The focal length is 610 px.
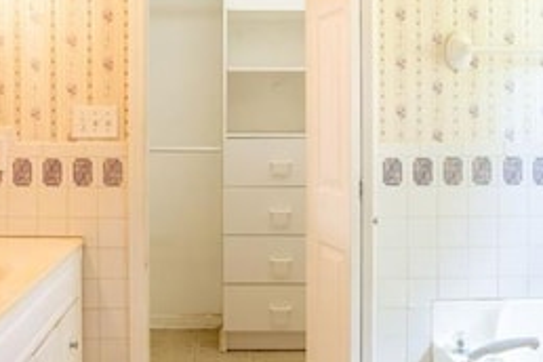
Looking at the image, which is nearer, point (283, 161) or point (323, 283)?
point (323, 283)

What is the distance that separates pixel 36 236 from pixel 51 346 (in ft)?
1.82

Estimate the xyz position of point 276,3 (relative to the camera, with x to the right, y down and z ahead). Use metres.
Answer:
(0.02, -1.04, 3.50)

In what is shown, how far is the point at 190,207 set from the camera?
3.78 m

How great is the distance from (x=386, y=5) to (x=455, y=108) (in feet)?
1.58

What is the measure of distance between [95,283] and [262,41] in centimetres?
189

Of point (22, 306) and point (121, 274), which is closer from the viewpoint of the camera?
point (22, 306)

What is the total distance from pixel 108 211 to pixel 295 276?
146 cm

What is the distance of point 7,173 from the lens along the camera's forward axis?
2.25 m

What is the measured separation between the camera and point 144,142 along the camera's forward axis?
2.27m

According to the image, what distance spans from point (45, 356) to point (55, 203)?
663 millimetres

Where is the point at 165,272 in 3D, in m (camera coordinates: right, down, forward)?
(-0.67, 0.55, 3.80)

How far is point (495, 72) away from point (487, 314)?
928 mm

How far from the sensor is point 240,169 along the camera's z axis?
340 cm

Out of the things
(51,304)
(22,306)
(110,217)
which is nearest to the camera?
(22,306)

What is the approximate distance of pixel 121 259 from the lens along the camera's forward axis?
2.32 m

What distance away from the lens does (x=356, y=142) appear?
210 centimetres

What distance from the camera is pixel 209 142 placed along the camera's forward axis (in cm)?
377

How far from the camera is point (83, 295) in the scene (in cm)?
232

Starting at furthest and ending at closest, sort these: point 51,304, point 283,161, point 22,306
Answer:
point 283,161
point 51,304
point 22,306

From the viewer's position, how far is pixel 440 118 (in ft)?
7.99

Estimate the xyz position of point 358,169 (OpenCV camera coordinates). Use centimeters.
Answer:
(29, -5, 211)

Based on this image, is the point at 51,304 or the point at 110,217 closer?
the point at 51,304
